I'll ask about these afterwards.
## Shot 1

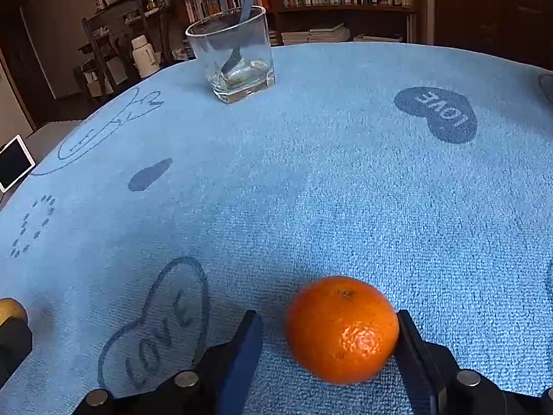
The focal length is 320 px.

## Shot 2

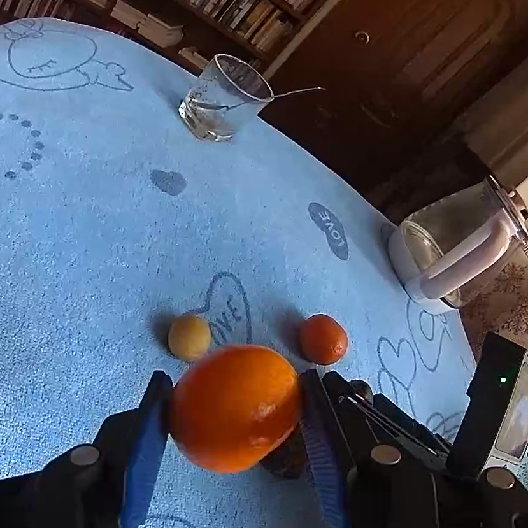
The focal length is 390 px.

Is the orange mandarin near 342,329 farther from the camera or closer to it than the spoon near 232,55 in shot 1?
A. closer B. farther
A
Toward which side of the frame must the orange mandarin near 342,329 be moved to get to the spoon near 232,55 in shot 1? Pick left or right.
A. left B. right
A
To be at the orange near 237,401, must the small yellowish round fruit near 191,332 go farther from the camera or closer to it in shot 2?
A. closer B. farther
A
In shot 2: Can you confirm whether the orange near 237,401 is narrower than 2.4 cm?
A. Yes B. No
B
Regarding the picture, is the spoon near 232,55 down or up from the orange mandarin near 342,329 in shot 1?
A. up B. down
A
